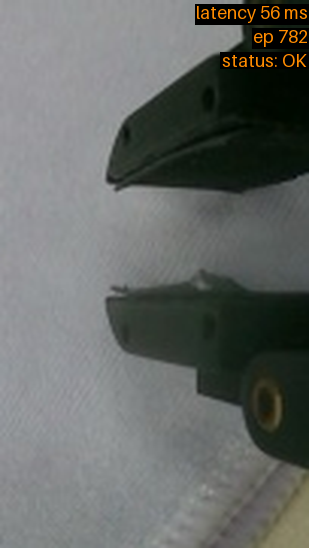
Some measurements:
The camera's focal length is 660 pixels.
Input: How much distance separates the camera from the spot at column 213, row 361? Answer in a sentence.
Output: Its depth is about 77 millimetres.
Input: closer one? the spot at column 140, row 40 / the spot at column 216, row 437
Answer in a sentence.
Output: The nearer one is the spot at column 216, row 437.
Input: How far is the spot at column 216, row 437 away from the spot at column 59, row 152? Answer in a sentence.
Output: The distance is about 77 millimetres.
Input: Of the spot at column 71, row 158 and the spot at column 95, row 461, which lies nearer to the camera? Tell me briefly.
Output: Closer: the spot at column 95, row 461
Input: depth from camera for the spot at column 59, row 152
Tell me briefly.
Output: Maybe 149 millimetres.
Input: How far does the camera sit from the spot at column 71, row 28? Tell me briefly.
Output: Estimated at 161 millimetres.
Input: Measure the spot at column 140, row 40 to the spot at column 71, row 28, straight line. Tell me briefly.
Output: Roughly 23 millimetres in a straight line.
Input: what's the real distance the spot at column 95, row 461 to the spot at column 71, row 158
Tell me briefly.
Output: Close to 67 millimetres.
